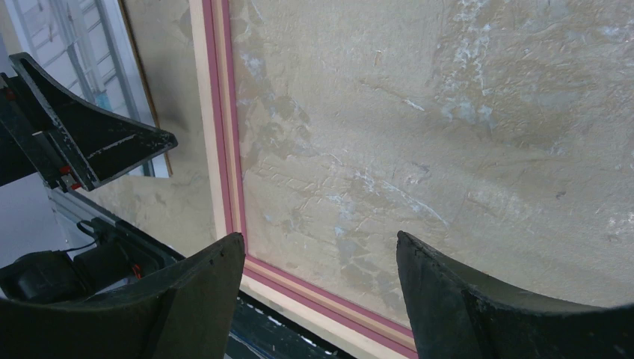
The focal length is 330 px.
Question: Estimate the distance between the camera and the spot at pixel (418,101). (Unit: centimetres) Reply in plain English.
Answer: I'd say 18.9 centimetres.

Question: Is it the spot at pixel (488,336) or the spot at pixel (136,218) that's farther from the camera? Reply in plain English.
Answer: The spot at pixel (136,218), by depth.

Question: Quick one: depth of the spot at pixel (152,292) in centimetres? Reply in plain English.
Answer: About 7.7 centimetres.

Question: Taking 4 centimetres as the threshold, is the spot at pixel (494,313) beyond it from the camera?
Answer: yep

